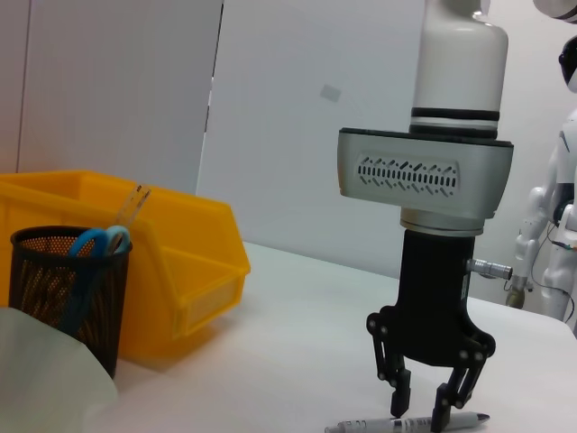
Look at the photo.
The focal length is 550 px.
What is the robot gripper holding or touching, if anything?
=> Its black fingers are at a grey marker or pen lying on the white table.
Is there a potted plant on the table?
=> No, there isn't one.
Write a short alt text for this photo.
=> A white and black robot arm reaches down to a pen on a white table, near a yellow bin and a black mesh holder with scissors.
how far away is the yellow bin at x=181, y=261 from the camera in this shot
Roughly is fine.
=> 56 centimeters.
